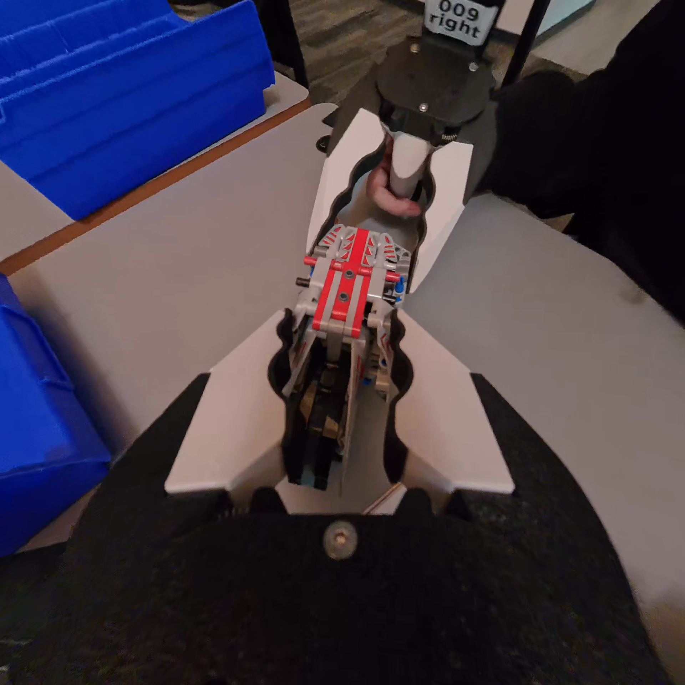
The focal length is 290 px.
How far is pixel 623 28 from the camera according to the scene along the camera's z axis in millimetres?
1944

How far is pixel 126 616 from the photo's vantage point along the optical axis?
4.2 centimetres

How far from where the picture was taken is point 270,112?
38.1 centimetres

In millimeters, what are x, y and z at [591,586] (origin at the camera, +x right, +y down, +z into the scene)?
(42, 41, 48)

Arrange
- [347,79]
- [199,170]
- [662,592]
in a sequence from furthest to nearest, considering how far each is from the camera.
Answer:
[347,79]
[199,170]
[662,592]

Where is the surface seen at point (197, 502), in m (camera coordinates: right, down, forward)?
(-0.030, 0.033, 0.059)

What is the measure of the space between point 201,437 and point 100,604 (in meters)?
0.032

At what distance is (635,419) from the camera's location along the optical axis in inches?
8.37

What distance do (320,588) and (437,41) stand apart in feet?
0.931

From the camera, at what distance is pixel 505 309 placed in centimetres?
25.3

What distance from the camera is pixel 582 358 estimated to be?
23.3cm

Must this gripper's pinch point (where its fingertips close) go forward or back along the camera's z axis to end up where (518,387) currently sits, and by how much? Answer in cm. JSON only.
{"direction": "forward", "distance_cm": 7.2}

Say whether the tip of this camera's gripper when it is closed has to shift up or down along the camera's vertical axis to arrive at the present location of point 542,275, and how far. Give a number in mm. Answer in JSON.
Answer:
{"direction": "up", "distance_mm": 47}

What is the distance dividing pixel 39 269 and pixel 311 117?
349 mm

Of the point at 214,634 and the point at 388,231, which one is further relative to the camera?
the point at 388,231

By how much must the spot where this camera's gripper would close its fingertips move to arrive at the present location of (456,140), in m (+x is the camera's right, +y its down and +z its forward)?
(0.075, -0.118, 0.036)

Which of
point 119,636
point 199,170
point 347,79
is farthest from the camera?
point 347,79

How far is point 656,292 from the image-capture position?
252 millimetres

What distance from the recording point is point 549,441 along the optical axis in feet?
0.681

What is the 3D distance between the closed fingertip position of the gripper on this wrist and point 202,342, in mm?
151

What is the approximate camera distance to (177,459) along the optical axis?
2.65 inches

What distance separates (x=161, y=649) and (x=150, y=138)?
1.339 ft

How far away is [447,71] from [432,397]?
222 mm

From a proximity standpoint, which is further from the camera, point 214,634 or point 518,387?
point 518,387

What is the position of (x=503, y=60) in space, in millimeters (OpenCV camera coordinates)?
(1033, -1804, 1839)

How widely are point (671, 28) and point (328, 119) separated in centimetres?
30.8

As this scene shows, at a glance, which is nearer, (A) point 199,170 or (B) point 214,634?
(B) point 214,634
